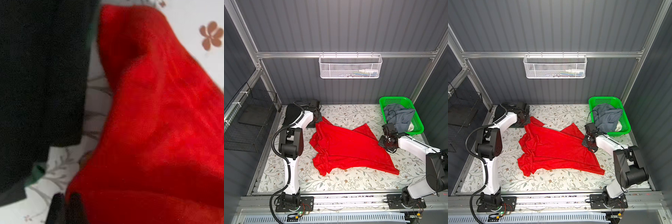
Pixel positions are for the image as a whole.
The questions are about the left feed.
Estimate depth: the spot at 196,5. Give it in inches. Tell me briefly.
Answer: The depth is 6.1 inches.
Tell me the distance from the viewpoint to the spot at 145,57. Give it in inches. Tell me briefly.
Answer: It's roughly 5.3 inches from the lens.
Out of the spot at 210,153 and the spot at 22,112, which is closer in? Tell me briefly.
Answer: It's the spot at 22,112.
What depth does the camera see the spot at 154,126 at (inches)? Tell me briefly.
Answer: Its depth is about 5.9 inches.
